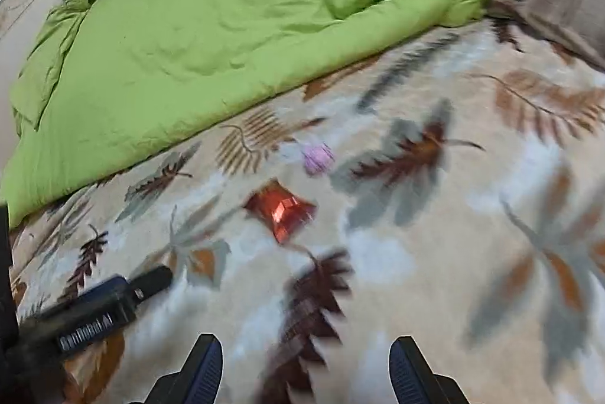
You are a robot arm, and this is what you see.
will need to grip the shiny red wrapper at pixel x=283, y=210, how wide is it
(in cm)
3.9 cm
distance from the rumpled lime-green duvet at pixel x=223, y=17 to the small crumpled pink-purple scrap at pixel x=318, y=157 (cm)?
38.2 cm
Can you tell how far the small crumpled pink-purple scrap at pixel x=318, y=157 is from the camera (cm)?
38.4 cm
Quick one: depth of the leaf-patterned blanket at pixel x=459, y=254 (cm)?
24.4 cm
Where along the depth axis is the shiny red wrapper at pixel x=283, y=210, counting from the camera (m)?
0.326 m
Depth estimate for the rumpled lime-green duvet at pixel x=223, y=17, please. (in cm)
53.8 cm
